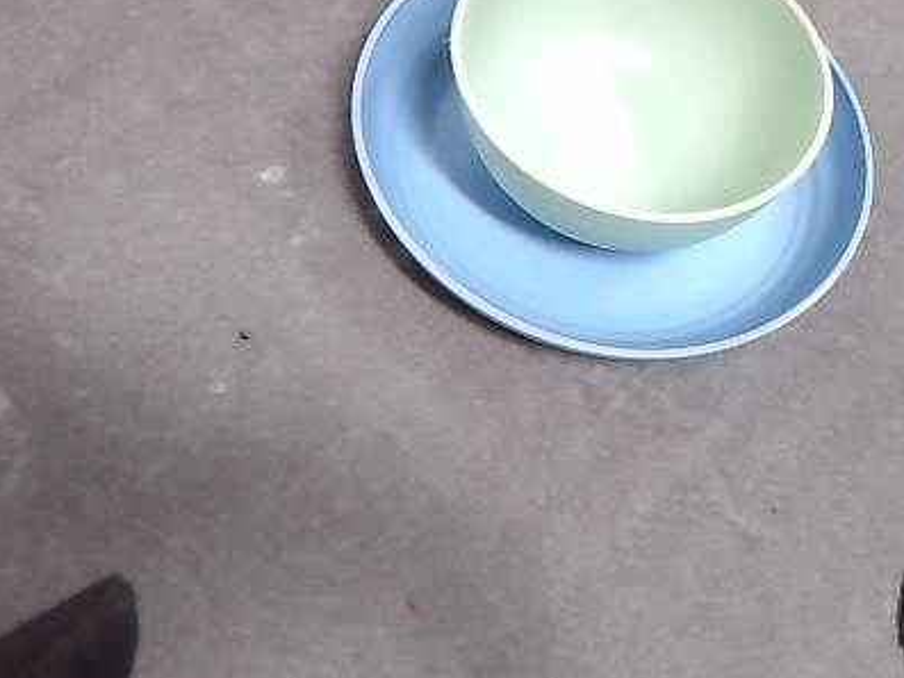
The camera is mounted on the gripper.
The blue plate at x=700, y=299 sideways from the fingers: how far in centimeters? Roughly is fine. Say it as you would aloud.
Right seven centimetres.
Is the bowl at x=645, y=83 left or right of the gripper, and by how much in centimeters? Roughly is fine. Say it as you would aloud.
Right five centimetres.
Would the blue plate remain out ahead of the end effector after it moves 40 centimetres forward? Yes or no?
No.
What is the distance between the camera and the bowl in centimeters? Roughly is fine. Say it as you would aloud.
Forty-two centimetres.
